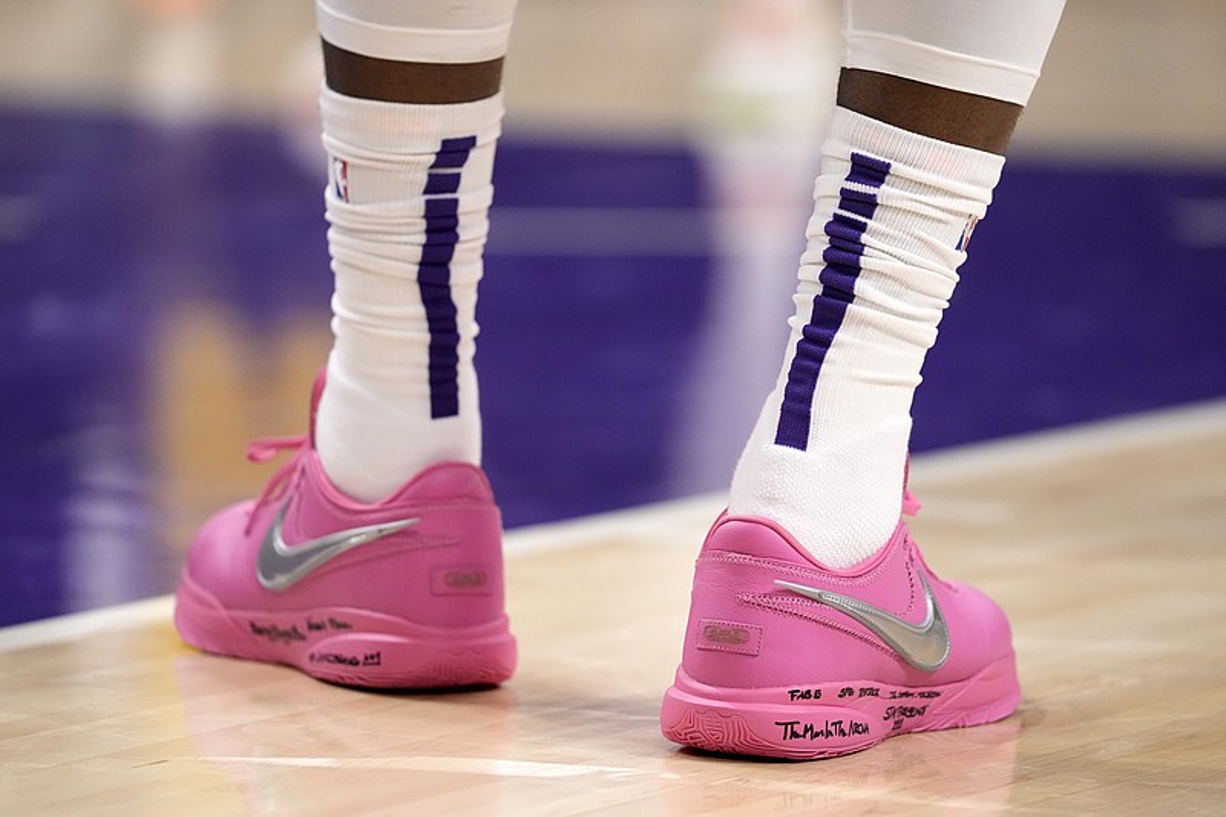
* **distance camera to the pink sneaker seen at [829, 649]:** 1.49 m
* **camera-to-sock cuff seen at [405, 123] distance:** 1.61 m
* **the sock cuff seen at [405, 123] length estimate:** 0.09 m
